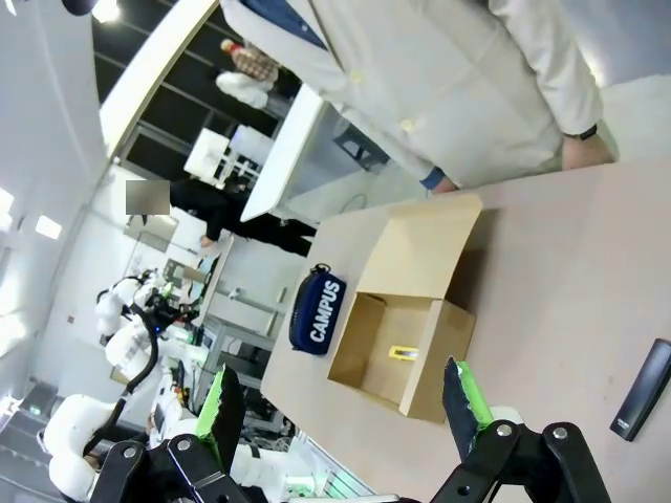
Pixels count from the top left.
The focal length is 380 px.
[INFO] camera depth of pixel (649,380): 0.29 m
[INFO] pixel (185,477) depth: 0.08 m
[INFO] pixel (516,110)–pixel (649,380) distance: 0.44 m
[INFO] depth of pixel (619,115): 1.19 m
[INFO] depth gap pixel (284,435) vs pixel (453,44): 2.05 m
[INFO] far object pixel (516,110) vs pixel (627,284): pixel (516,110)
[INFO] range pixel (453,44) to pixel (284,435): 2.63 m
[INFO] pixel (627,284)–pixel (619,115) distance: 1.30 m
